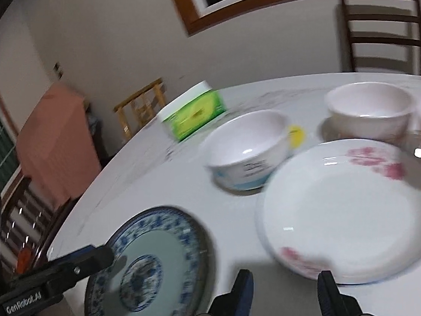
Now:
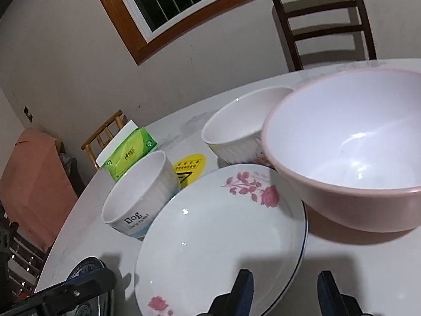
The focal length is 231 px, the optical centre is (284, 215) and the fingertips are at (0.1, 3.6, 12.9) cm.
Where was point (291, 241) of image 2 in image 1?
out of view
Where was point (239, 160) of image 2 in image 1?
[368, 135]
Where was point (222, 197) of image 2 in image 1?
[346, 165]
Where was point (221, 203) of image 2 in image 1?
[346, 170]
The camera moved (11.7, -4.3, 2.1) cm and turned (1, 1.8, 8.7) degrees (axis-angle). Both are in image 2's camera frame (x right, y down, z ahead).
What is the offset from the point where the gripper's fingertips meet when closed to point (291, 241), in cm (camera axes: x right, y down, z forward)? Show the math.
Same point in image 1: out of view, so can't triangulate
Depth by eye ≈ 17.8 cm
Right of the camera = (x − centre x) × depth / focal length = (291 − 284) × 17.8 / 231 = 0.5 cm
Down from the camera = (y − centre y) × depth / focal length = (241 − 215) × 17.8 / 231 = 2.0 cm
Offset = (right, down, depth) − fingertips = (0.5, 2.0, 17.8) − (0.1, 3.6, 12.9) = (0.4, -1.6, 4.9) cm
Would the fingertips close on that exact spot? no
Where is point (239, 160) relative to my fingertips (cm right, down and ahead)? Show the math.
Same point in image 1: (368, 135)
Lens distortion: too large to triangulate
Depth by eye ≈ 21.8 cm
Right of the camera ≈ -4.4 cm
Down from the camera ≈ -5.4 cm
Offset = (right, down, depth) − fingertips = (-4.4, -5.4, 21.8) − (0.1, 3.6, 12.9) = (-4.5, -9.0, 8.9) cm
Would the fingertips close on that exact spot? no
